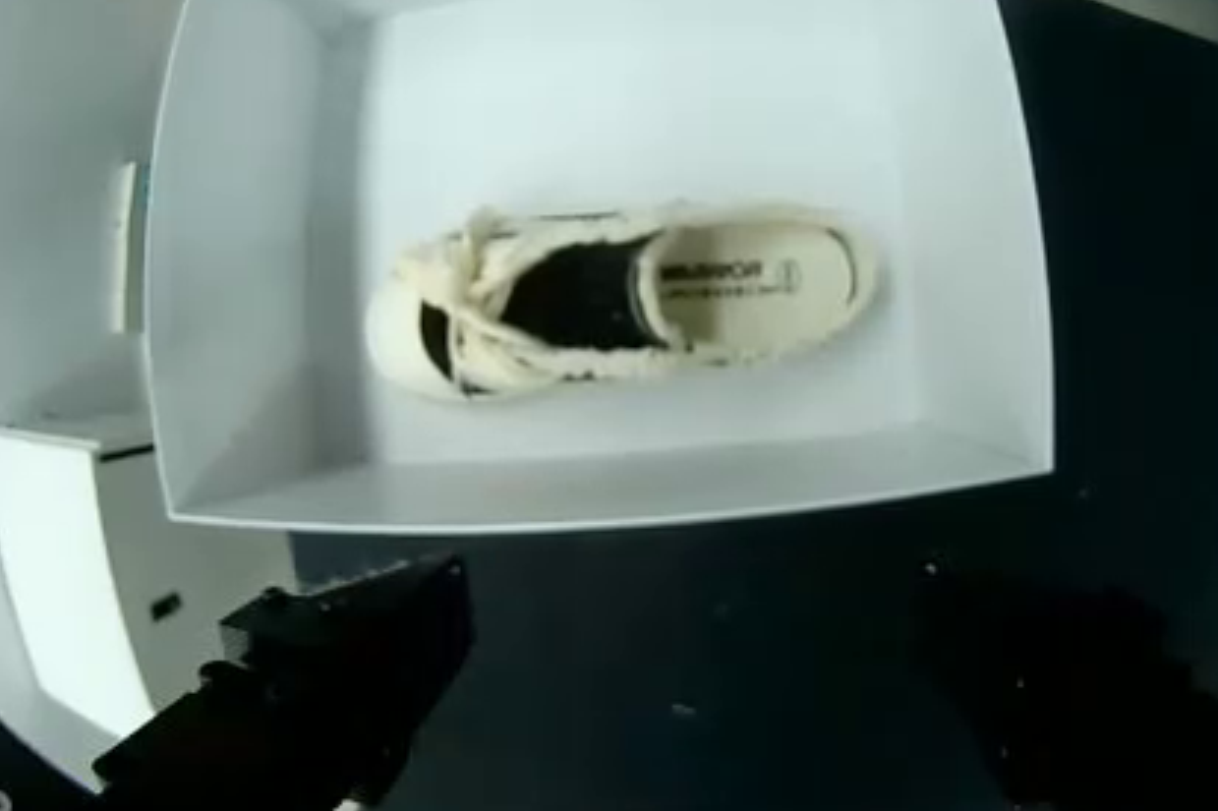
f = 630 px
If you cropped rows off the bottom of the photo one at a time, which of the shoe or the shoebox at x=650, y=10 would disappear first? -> The shoe
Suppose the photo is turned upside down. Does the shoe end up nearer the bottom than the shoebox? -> No
